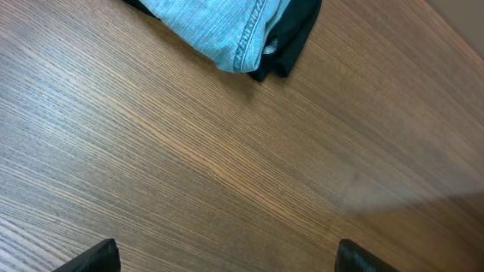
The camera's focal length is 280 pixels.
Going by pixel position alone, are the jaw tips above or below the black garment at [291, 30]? Below
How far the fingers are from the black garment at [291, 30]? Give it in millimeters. 258 millimetres
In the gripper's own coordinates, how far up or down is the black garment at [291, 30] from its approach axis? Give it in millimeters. Up by 61 millimetres
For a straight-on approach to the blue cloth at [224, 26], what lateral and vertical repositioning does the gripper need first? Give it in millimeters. Left by 4 millimetres, up by 66 millimetres
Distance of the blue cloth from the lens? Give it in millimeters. 239 millimetres
